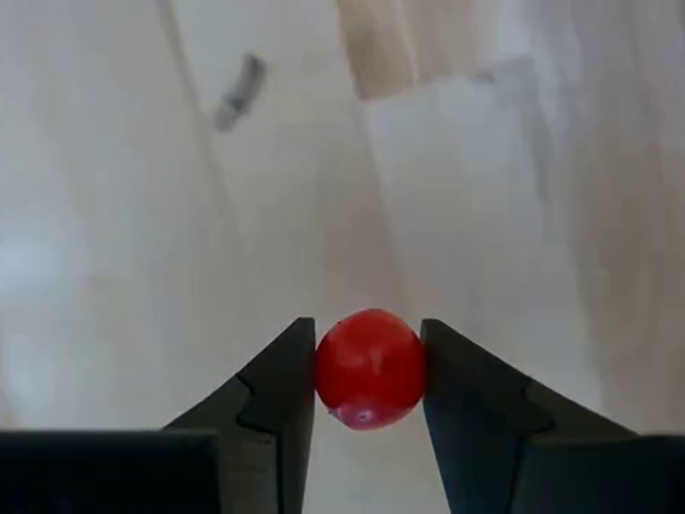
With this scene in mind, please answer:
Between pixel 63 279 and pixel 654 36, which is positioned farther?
pixel 63 279

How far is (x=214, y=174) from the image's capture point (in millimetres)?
133

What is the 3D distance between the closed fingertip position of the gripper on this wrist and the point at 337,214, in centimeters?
3.7

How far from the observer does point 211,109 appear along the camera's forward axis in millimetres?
130

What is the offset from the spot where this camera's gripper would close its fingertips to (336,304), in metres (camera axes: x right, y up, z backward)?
(-0.008, 0.005, -0.024)

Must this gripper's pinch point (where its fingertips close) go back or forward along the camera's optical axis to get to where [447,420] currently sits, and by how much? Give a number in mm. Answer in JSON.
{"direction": "back", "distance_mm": 25}

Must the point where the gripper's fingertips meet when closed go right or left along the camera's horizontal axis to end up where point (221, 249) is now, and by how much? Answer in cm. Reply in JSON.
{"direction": "left", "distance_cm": 4.2}

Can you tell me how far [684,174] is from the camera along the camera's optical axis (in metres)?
0.115

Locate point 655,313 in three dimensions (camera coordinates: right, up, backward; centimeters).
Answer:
(8.0, -1.4, -12.1)

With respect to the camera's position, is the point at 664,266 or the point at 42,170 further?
the point at 42,170

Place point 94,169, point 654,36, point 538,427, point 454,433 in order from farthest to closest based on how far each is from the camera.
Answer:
point 94,169 → point 654,36 → point 454,433 → point 538,427

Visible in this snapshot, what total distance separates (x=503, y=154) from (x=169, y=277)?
10.1 cm

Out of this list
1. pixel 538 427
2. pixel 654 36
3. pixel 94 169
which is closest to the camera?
pixel 538 427

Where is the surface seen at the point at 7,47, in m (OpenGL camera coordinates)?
(-0.102, 0.064, -0.136)

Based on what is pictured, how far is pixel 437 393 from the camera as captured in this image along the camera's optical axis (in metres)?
0.089

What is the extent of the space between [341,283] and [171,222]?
2.12 inches

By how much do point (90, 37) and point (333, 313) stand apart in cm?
10.7

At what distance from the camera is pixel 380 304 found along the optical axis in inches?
5.16

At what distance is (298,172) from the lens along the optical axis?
12.9 cm

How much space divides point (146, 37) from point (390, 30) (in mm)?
69

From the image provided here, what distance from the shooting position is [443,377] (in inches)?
3.40

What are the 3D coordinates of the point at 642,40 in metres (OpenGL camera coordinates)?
(0.071, 0.051, -0.112)

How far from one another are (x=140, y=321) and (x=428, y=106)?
107 mm

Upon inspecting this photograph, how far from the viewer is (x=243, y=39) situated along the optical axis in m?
0.126

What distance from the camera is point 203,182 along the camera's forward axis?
0.133 m

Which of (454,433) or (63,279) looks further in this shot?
(63,279)

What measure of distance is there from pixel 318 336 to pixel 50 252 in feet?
0.298
